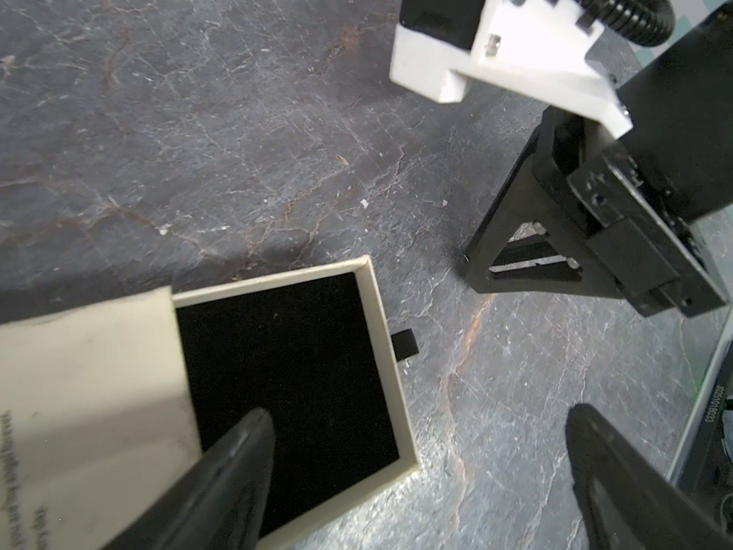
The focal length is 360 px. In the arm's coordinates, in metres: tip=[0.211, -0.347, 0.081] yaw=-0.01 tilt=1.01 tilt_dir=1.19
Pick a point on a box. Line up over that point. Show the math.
Box: pixel (56, 415)
Going straight down, the gripper lands at: (353, 424)
Offset right in the picture ≈ -0.080 m
Offset up in the picture ≈ 0.003 m
Picture right, in the arm's axes = (cos(yaw), sin(yaw)) = (cos(-0.01), sin(-0.01)) = (1.000, -0.010)
Picture up, in the arm's axes = (-sin(yaw), cos(yaw)) = (0.010, 1.000)
Move = offset right × picture right + offset up × picture up = -0.080 × (1.000, -0.010) + 0.003 × (0.010, 1.000) = (-0.080, 0.004) m
Goal = tip + move = (0.211, -0.347) + (-0.080, 0.004) = (0.131, -0.343) m
Distance to move = √((-0.080)² + 0.004²) = 0.080 m
Lined up to begin with (within 0.02 m)? 0.080 ≥ 0.02, so no
